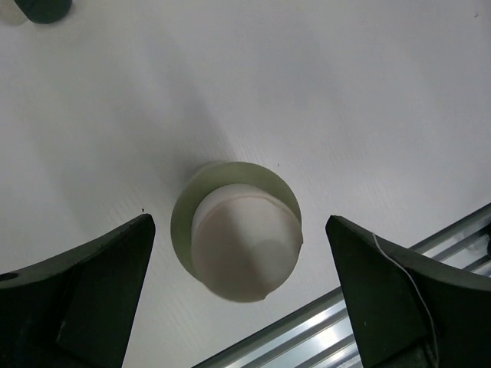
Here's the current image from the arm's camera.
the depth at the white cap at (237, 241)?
That's 0.121m.

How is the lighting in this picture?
The lighting is dim, with soft shadows on the pale surface.

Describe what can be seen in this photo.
A round object with a pale top and a greenish rim sits on a plain, light surface, seen from above between two dark gripper fingers. Part of a dark green object shows at the top left. Shiny metallic strips run diagonally across the lower right.

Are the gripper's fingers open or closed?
Open, with a gap between them

